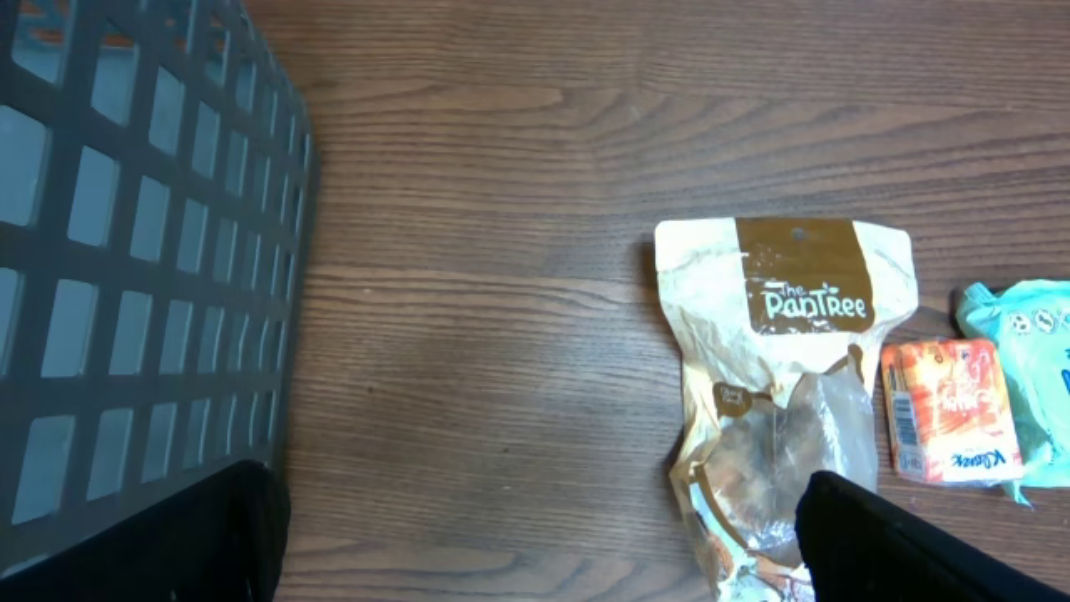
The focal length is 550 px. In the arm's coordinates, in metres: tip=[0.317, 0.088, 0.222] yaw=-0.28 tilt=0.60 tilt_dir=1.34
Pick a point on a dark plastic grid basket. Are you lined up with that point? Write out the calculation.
Dark plastic grid basket: at (161, 159)
Going straight down, the gripper lands at: (546, 415)
Gap right in the picture ≈ -0.124 m
Gap up in the picture ≈ 0.089 m
Picture right, in the arm's axes = (cos(yaw), sin(yaw)) = (cos(-0.28), sin(-0.28)) = (0.961, -0.276)
Picture up, in the arm's axes = (-sin(yaw), cos(yaw)) = (0.276, 0.961)
Move = gap right × picture right + gap up × picture up = -0.124 × (0.961, -0.276) + 0.089 × (0.276, 0.961) = (-0.095, 0.120) m
New position = tip + move = (0.317, 0.088) + (-0.095, 0.120) = (0.222, 0.208) m
Distance to move = √((-0.095)² + 0.120²) = 0.153 m
Lined up (within 0.02 m)? 0.153 ≥ 0.02, so no
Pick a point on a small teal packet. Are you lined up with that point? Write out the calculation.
Small teal packet: at (1020, 318)
Going straight down, the gripper lands at: (546, 415)
Gap right in the picture ≈ 0.265 m
Gap up in the picture ≈ 0.056 m
Picture right, in the arm's axes = (cos(yaw), sin(yaw)) = (cos(-0.28), sin(-0.28)) = (0.961, -0.276)
Picture up, in the arm's axes = (-sin(yaw), cos(yaw)) = (0.276, 0.961)
Move = gap right × picture right + gap up × picture up = 0.265 × (0.961, -0.276) + 0.056 × (0.276, 0.961) = (0.270, -0.019) m
New position = tip + move = (0.317, 0.088) + (0.270, -0.019) = (0.587, 0.069) m
Distance to move = √(0.270² + (-0.019)²) = 0.271 m
Lined up (within 0.02 m)? 0.271 ≥ 0.02, so no
